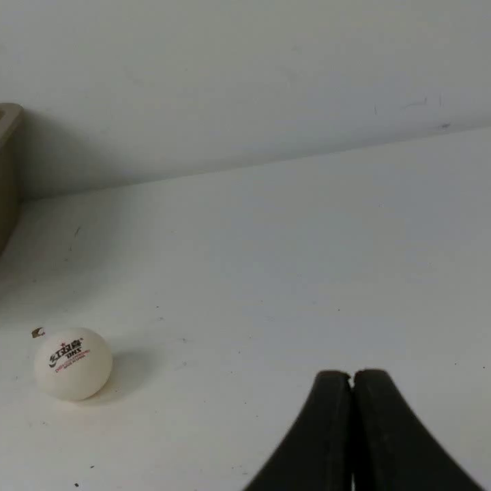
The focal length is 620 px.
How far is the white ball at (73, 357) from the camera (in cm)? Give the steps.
Physical size ≈ 3.8 cm
Endpoints: (73, 329), (73, 400)
Size in the image = 400 - 329 = 71 px
Depth = focal length × physical size / size in the image = 620 × 3.8 / 71 = 33.2 cm
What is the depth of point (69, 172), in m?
0.555
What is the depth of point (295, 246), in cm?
45.2
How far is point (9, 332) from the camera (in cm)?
40.4
